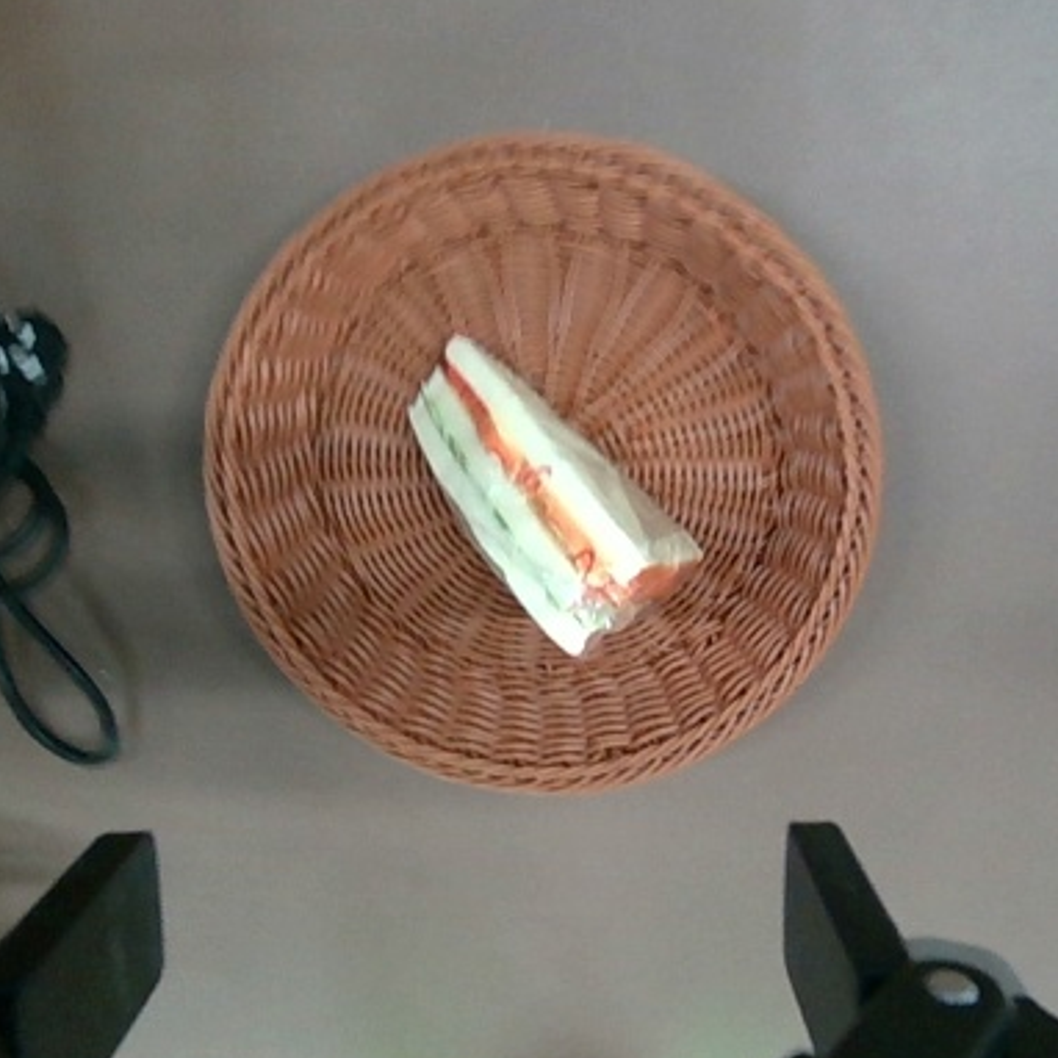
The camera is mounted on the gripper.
(1) Width across the round reddish-brown wicker basket, please. Report lengths in cm. Round it. Answer in JSON.
Solution: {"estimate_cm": 29}
(2) i need the depth for the sandwich
Report lengths in cm. Round it. Answer in JSON.
Solution: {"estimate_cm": 42}
(3) The round reddish-brown wicker basket at (x=314, y=616) to the sandwich at (x=549, y=497), how far? Report lengths in cm. Round it. Answer in JSON.
Solution: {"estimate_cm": 15}
